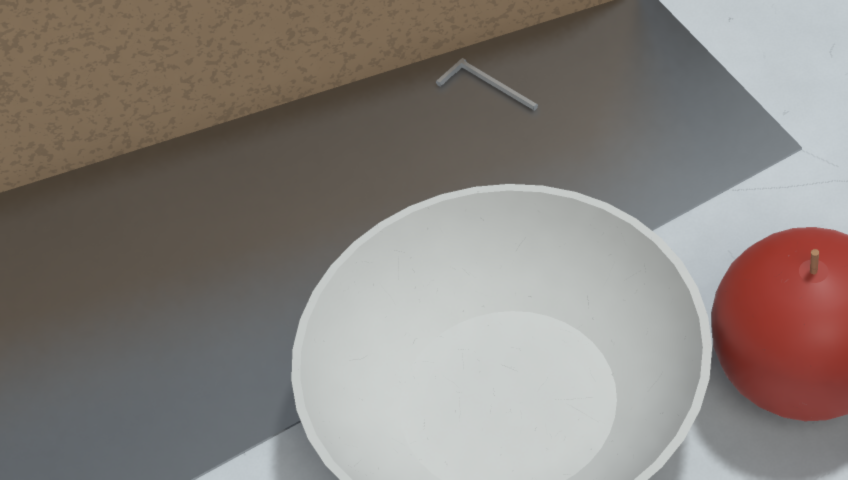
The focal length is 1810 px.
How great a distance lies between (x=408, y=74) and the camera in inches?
28.89

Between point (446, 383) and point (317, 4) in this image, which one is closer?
point (446, 383)

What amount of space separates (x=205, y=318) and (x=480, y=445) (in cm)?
12.1

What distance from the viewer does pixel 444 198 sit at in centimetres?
64.5

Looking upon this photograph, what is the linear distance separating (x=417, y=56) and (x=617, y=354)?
170 mm

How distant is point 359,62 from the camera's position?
728 mm

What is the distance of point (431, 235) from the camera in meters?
0.65

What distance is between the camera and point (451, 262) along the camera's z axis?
0.65 metres

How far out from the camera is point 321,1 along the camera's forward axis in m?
0.70

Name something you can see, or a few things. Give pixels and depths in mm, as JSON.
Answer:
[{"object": "bowl", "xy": [502, 343], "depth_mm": 644}]

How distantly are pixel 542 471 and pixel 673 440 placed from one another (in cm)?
5.6

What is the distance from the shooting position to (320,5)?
2.290ft

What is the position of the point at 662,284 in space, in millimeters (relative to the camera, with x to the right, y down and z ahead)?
(82, 15, 621)

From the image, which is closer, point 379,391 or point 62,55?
point 379,391

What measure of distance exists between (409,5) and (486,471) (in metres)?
0.20

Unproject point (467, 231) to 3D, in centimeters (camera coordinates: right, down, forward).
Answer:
(1.6, -0.3, 64.9)

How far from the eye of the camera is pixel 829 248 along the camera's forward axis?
0.59 meters
